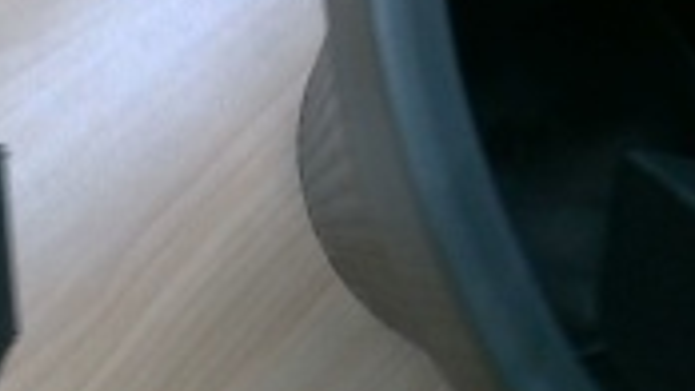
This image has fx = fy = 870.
In this image, the depth of the surface at (333, 313) is roughly 38.7 cm.
From the lens, the surface at (189, 193) is about 38.0 cm away.
Measured from the camera, the surface at (145, 353) is 37.3 cm away.
